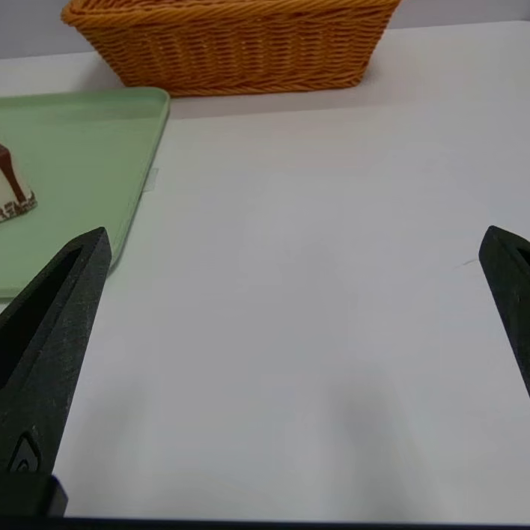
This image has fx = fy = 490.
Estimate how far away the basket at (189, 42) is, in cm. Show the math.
Actual size ≈ 23.8 cm
Edges: (91, 43), (376, 43)
Size in pixels = 376 - 91 = 285 px
Depth = focal length × actual size / size in pixels = 490 × 23.8 / 285 = 40.9 cm
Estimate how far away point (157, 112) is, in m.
0.42
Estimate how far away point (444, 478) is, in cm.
17.8
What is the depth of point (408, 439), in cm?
19.1
